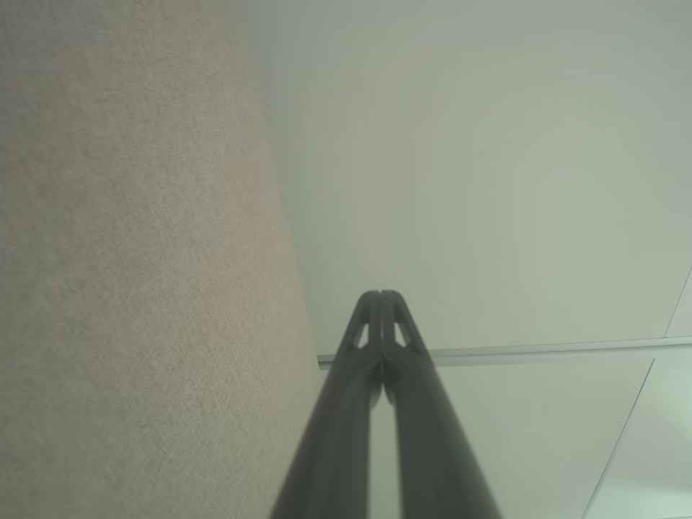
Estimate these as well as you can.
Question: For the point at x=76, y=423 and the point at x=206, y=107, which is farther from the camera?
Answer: the point at x=206, y=107

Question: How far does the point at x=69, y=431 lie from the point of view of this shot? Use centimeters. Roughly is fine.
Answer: approx. 16 centimetres

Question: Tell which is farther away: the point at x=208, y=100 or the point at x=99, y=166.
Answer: the point at x=208, y=100

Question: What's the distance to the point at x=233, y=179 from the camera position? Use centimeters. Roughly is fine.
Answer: approx. 32 centimetres

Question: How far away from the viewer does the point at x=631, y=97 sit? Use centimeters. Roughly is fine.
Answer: approx. 52 centimetres

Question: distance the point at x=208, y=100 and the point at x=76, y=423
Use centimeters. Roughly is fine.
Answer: approx. 23 centimetres

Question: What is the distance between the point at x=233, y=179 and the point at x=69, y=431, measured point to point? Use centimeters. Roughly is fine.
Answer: approx. 22 centimetres

